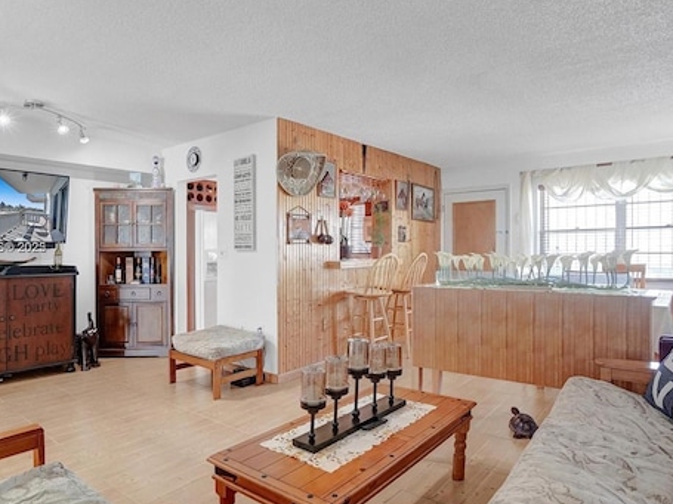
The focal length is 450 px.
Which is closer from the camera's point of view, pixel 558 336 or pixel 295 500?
pixel 295 500

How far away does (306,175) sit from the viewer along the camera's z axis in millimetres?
4279

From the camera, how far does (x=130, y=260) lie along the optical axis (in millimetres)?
5289

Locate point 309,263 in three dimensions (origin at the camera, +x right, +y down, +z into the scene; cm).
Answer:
(-27, 12, 454)

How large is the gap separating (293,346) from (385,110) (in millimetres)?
2364

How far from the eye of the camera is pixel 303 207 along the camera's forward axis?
4.45 meters

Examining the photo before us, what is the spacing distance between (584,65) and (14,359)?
531 centimetres

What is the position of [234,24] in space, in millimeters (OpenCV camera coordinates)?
(-560, -1250, 2436)

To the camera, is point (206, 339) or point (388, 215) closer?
point (206, 339)

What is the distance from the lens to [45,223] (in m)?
4.75

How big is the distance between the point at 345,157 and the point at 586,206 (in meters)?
3.35

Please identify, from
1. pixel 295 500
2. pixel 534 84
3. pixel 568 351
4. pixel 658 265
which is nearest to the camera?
pixel 295 500

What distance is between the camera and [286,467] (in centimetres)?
164

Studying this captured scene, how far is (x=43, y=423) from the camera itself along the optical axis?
318 centimetres

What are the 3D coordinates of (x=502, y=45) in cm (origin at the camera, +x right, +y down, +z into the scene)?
(100, -125, 271)

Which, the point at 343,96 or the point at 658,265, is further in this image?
the point at 658,265

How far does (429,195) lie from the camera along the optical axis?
6659mm

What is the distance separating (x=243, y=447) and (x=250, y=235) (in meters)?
2.74

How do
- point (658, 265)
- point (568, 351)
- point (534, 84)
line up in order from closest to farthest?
point (568, 351) → point (534, 84) → point (658, 265)

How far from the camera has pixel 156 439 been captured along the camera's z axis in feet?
9.56

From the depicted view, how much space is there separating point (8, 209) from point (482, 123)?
4.86 metres

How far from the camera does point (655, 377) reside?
7.36 ft

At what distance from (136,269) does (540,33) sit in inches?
185
